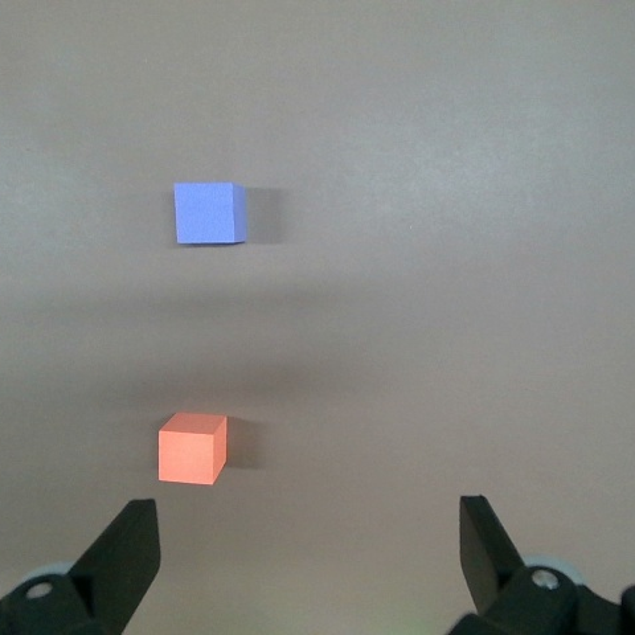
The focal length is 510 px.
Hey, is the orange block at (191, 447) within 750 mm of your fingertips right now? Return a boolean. true
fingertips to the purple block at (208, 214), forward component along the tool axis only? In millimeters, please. 370
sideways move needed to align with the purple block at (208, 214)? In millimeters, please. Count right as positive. -122
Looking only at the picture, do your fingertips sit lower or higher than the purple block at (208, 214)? lower
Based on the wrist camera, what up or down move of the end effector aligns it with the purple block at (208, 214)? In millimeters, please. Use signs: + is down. -124
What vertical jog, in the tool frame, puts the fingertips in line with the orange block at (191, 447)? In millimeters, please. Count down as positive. 128
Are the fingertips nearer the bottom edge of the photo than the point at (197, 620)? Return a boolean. false
